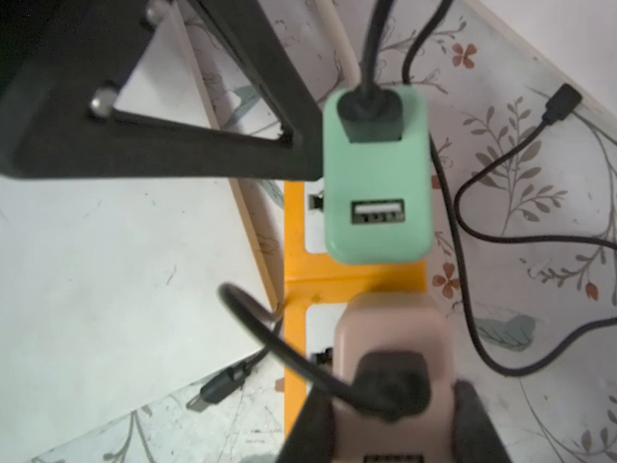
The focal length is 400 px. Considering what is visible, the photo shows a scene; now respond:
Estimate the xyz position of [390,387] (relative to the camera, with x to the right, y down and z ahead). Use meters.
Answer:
(0.015, 0.025, 0.069)

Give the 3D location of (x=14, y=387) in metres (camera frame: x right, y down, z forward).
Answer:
(-0.106, 0.052, 0.183)

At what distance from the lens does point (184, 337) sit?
0.552 feet

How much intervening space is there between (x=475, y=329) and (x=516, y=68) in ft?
0.352

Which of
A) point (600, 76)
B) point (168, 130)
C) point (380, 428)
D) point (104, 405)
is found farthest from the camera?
point (104, 405)

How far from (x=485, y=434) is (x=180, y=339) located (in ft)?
0.422

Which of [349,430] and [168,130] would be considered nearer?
[349,430]

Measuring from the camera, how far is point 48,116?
0.281ft

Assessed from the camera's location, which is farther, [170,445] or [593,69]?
[170,445]

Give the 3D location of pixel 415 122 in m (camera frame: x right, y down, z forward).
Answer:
(0.025, -0.024, 0.087)

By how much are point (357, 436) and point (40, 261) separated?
0.157m

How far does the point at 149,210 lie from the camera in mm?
174

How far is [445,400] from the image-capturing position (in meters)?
0.073

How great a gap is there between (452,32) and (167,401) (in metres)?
0.189

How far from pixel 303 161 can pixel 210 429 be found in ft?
0.361

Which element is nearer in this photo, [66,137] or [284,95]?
[66,137]

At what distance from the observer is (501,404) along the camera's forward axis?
0.492ft

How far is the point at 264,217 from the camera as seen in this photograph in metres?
0.177

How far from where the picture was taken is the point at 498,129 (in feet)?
0.511

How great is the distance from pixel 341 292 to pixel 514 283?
73 mm

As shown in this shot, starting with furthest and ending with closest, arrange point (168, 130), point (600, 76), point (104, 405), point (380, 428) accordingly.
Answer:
point (104, 405) > point (600, 76) > point (168, 130) > point (380, 428)

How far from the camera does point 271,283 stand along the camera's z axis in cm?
16.8

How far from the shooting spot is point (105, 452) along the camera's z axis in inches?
7.37
